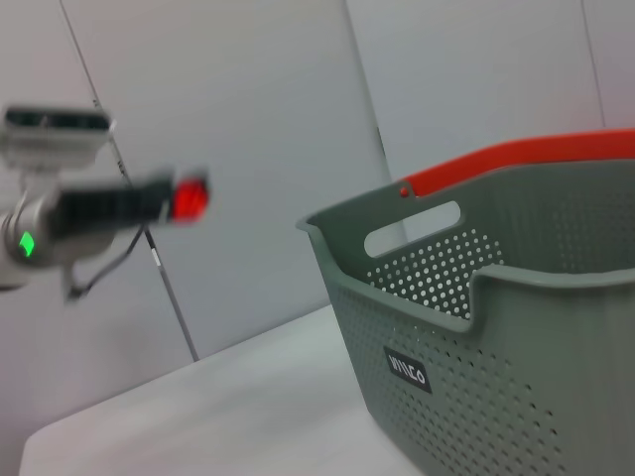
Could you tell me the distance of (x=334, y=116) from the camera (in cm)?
89.0

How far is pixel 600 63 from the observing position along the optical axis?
541mm

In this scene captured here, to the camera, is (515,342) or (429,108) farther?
(429,108)

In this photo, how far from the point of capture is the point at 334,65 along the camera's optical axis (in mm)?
879

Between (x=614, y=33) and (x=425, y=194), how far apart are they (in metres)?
0.215

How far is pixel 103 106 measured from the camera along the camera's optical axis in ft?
2.564

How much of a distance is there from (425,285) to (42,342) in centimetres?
51.6

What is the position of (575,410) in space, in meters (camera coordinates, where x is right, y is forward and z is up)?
(0.113, 0.273, -0.076)

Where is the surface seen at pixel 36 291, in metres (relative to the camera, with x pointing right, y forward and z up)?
(-0.373, 0.787, -0.066)

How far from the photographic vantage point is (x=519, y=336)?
28.5cm

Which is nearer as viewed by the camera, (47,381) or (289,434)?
(289,434)

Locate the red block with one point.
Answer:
(190, 196)

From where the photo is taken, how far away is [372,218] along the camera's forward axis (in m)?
0.589

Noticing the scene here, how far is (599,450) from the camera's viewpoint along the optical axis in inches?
10.62

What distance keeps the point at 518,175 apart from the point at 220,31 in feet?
1.477

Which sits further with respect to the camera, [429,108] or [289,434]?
[429,108]

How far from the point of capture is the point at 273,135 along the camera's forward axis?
86.1cm

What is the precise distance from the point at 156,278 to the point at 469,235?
0.440 m
